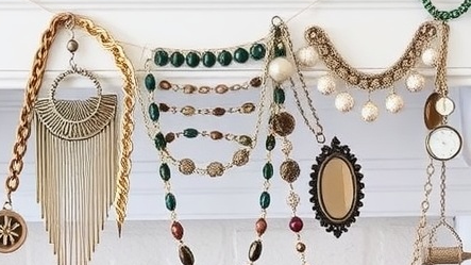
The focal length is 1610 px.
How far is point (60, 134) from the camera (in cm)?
156.4
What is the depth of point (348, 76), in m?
1.550
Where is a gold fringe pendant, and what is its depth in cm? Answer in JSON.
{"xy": [77, 172], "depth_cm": 157.4}
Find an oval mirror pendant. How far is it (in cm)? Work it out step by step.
Pixel: (336, 187)
Endpoints: (335, 138), (337, 235)
Span in pixels = √((337 - 335)² + (235 - 138)²) = 97 px
Real span ≈ 9.6 cm
Depth = focal length × real span / span in pixels = 1610 × 9.6 / 97 = 159.3 cm
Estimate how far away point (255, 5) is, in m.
1.544
